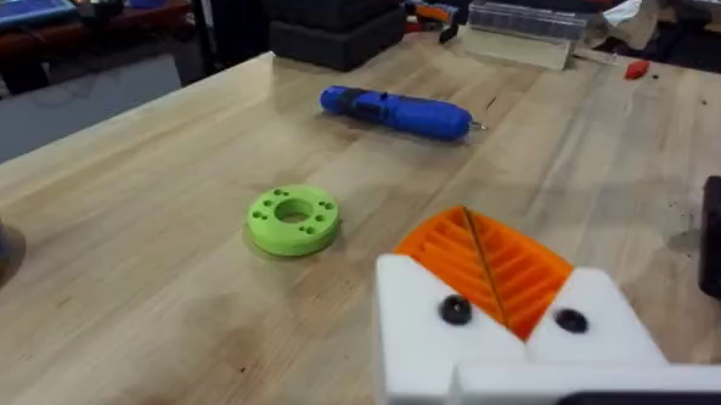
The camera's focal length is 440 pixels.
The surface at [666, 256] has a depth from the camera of 415 millimeters.
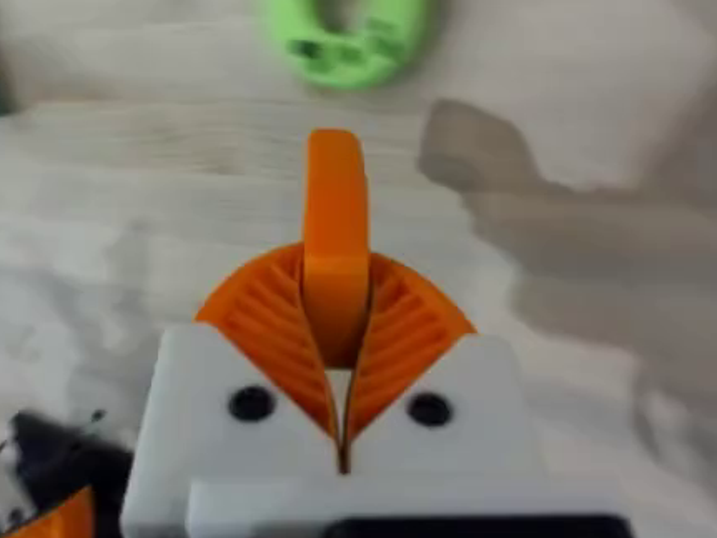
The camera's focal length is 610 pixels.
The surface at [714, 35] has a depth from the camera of 254 millimeters.
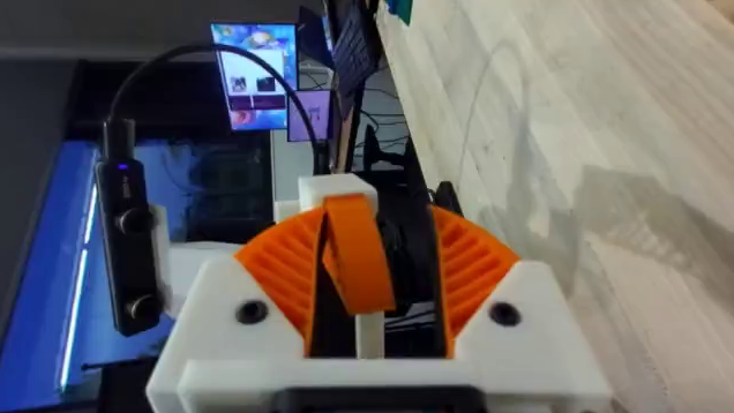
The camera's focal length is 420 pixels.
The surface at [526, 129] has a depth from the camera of 335 millimeters.
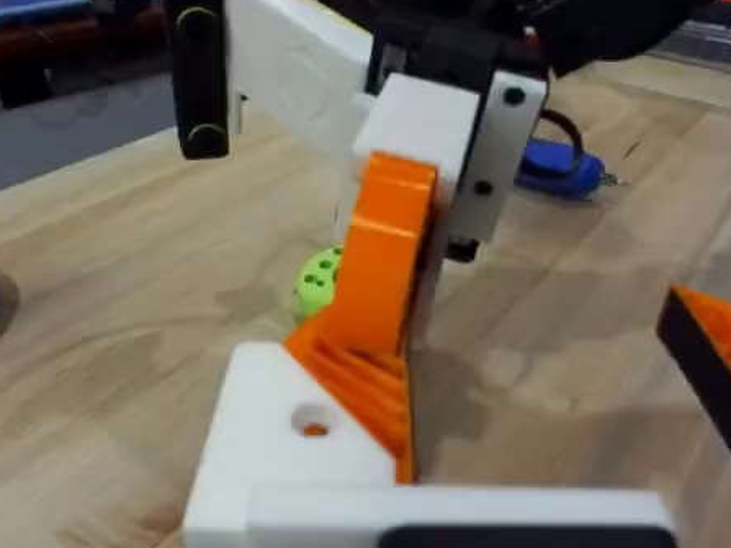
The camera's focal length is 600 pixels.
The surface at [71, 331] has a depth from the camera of 421 millimeters.
